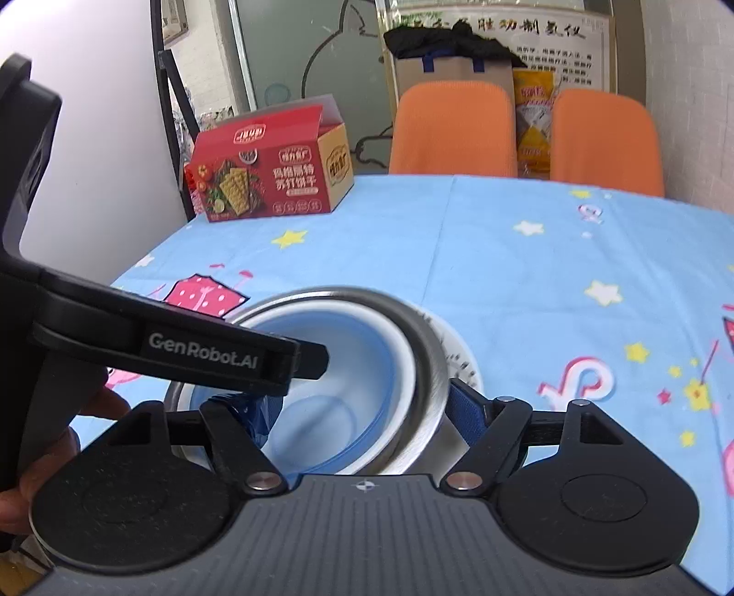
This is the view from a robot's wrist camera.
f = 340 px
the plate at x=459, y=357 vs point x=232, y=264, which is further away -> Point x=232, y=264 is deeper.
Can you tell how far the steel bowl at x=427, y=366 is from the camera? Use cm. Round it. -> 13 cm, roughly.
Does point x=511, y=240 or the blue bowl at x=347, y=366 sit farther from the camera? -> That's point x=511, y=240.
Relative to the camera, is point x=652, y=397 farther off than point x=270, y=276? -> No
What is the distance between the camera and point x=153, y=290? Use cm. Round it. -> It's about 38 cm away.
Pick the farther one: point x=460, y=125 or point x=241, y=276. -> Probably point x=460, y=125.
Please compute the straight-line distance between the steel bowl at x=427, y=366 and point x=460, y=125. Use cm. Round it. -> Estimated: 89 cm.
